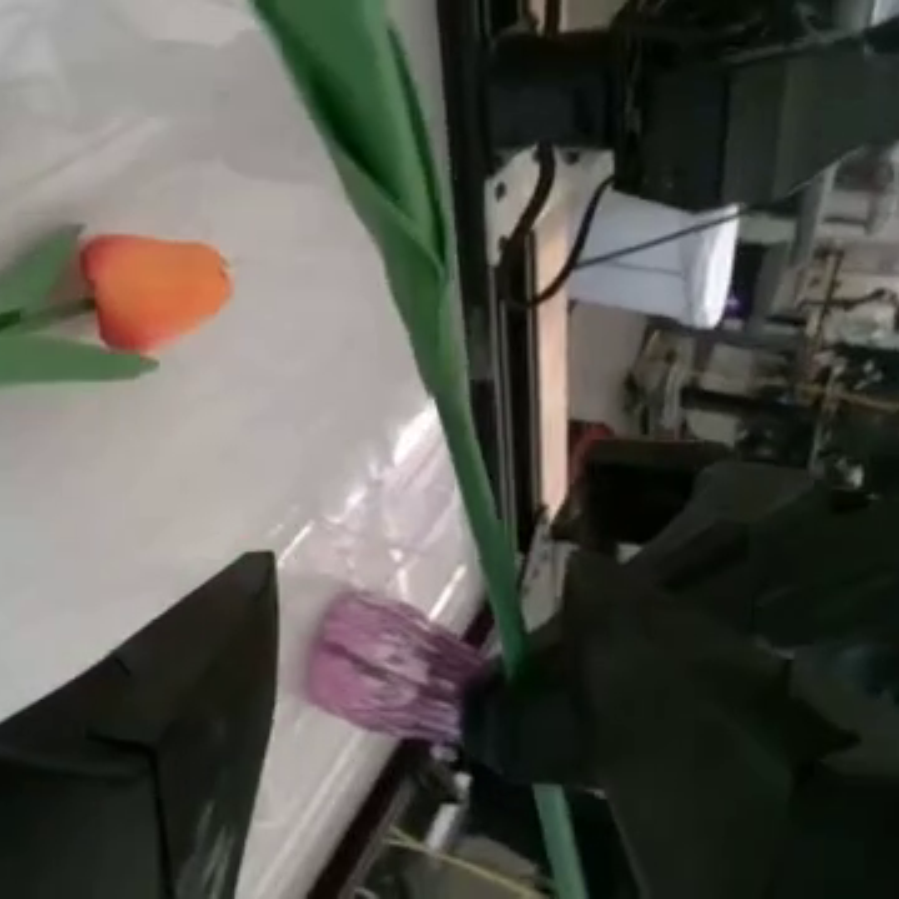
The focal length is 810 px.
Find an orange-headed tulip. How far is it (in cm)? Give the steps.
Location: (161, 278)
Endpoints: (91, 293), (228, 293)
Apparent size = 228 - 91 = 137 px
True size ≈ 4.1 cm
Distance = focal length · true size / apparent size = 810 · 4.1 / 137 = 24.2 cm
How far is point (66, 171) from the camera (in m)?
0.24
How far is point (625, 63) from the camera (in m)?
0.36
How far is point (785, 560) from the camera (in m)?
0.14
